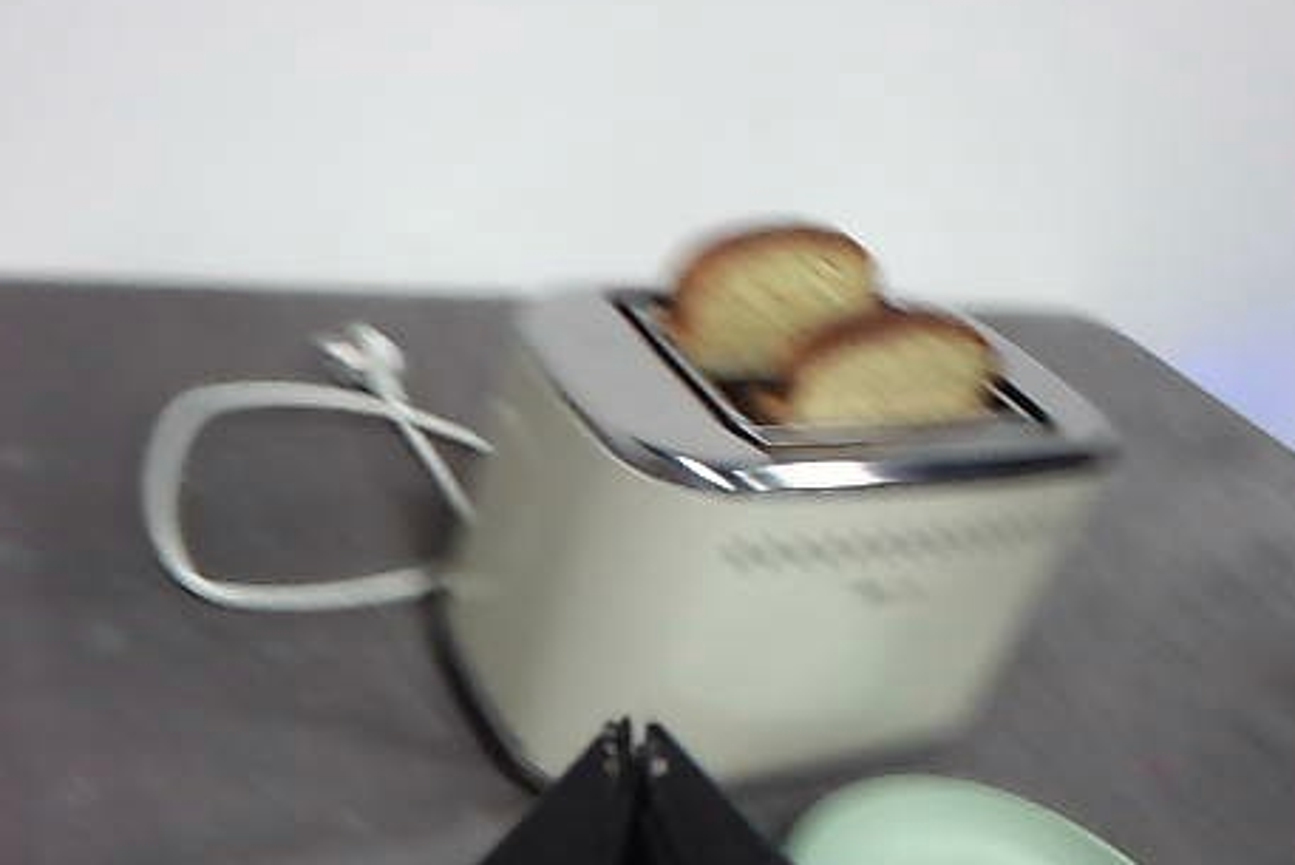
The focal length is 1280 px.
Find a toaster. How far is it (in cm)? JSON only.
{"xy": [803, 596], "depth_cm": 47.5}
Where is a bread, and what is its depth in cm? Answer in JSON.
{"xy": [760, 290], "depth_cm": 52.0}
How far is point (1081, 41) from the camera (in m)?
1.060
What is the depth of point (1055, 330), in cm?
120.4
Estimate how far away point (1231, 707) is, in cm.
72.6
